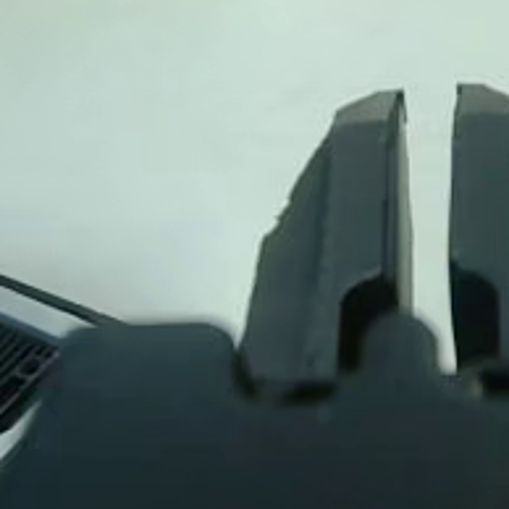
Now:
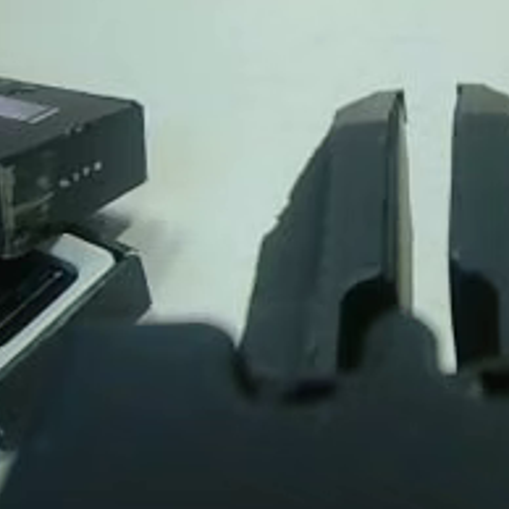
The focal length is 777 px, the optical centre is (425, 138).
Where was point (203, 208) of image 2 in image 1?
[191, 271]
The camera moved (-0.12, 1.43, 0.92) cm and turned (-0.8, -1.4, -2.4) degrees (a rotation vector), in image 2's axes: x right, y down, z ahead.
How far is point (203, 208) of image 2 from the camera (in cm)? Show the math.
Match in image 1: (191, 271)
Lens distortion: small
With the camera's turn undone = (191, 271) rotated by (0.8, 1.4, 2.4) degrees = (207, 250)
Parallax in y = 250 - 208 = 42 px
Pixels from centre = 250 - 138 = 112 px
Depth = (focal length * move down - pixels from centre * move ahead) / parallax = (777 * 1.43 - 112 * 0.92) / 42 = (1111.11 - 103.04) / 42 = 1008.07 / 42 = 24.0 cm
